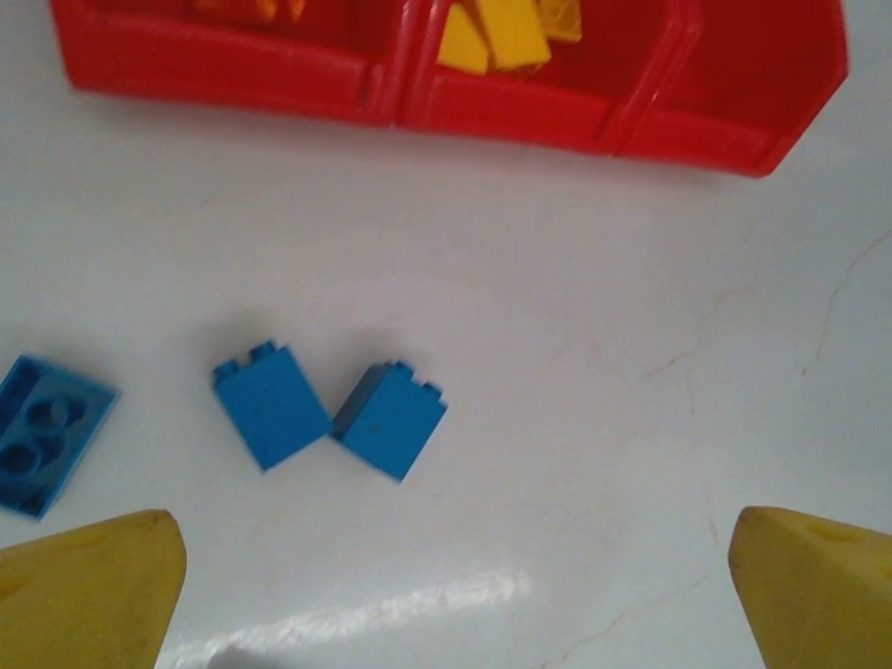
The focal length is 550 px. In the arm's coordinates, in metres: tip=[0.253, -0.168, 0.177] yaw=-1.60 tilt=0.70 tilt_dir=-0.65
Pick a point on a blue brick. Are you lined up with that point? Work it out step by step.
Blue brick: at (273, 407)
Going straight down, the gripper lands at: (295, 450)
Error right in the picture ≈ -0.013 m
Error up in the picture ≈ 0.020 m
Picture right, in the arm's axes = (cos(yaw), sin(yaw)) = (cos(-1.60), sin(-1.60)) = (-0.029, -1.000)
Picture up, in the arm's axes = (-sin(yaw), cos(yaw)) = (1.000, -0.029)
Move = error right * picture right + error up * picture up = -0.013 * (-0.029, -1.000) + 0.020 * (1.000, -0.029) = (0.020, 0.012) m
New position = tip + move = (0.253, -0.168) + (0.020, 0.012) = (0.273, -0.156) m
Distance to move = sqrt(0.020^2 + 0.012^2) = 0.023 m
Lined up (within 0.02 m)? 0.023 >= 0.02, so no
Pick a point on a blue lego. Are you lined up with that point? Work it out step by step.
Blue lego: at (53, 410)
Going straight down, the gripper lands at: (295, 450)
Error right in the picture ≈ -0.085 m
Error up in the picture ≈ 0.020 m
Picture right, in the arm's axes = (cos(yaw), sin(yaw)) = (cos(-1.60), sin(-1.60)) = (-0.029, -1.000)
Picture up, in the arm's axes = (-sin(yaw), cos(yaw)) = (1.000, -0.029)
Move = error right * picture right + error up * picture up = -0.085 * (-0.029, -1.000) + 0.020 * (1.000, -0.029) = (0.022, 0.084) m
New position = tip + move = (0.253, -0.168) + (0.022, 0.084) = (0.275, -0.084) m
Distance to move = sqrt(0.022^2 + 0.084^2) = 0.087 m
Lined up (within 0.02 m)? 0.087 >= 0.02, so no
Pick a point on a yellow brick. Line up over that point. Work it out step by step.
Yellow brick: at (512, 24)
Going straight down, the gripper lands at: (295, 450)
Error right in the picture ≈ 0.090 m
Error up in the picture ≈ 0.196 m
Picture right, in the arm's axes = (cos(yaw), sin(yaw)) = (cos(-1.60), sin(-1.60)) = (-0.029, -1.000)
Picture up, in the arm's axes = (-sin(yaw), cos(yaw)) = (1.000, -0.029)
Move = error right * picture right + error up * picture up = 0.090 * (-0.029, -1.000) + 0.196 * (1.000, -0.029) = (0.193, -0.096) m
New position = tip + move = (0.253, -0.168) + (0.193, -0.096) = (0.446, -0.264) m
Distance to move = sqrt(0.193^2 + (-0.096)^2) = 0.216 m
Already lined up (within 0.02 m)? 0.216 >= 0.02, so no
